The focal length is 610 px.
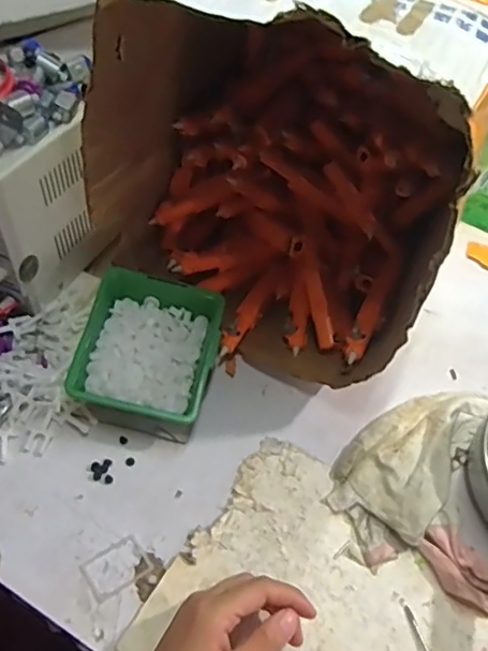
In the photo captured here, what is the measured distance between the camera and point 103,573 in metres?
0.44

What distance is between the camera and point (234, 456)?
1.680 feet

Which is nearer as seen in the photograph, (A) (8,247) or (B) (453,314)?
(A) (8,247)

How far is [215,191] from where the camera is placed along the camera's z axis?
0.60 metres

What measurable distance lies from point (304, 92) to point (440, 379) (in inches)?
12.20

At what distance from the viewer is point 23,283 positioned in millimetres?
521

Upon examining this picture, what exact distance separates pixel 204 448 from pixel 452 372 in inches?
10.15

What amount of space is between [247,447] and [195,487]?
0.187ft

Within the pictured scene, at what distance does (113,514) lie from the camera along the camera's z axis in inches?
18.48

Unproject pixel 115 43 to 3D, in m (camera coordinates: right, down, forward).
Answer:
(-0.087, -0.190, 0.412)

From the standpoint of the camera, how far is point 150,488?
1.594ft

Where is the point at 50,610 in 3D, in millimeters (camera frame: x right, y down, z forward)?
(-135, 199, 422)

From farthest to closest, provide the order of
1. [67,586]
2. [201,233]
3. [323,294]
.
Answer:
[201,233]
[323,294]
[67,586]

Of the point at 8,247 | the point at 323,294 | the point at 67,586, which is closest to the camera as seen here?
the point at 67,586

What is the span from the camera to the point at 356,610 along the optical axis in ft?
1.48

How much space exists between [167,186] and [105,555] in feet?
1.14

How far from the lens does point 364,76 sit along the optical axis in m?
0.59

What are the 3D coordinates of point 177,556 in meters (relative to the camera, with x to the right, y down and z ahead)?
(-0.050, 0.172, 0.454)

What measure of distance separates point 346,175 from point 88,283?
10.67 inches

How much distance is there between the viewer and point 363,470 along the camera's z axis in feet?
1.66

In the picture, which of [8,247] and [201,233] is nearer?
[8,247]

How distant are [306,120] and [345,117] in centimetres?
3.9
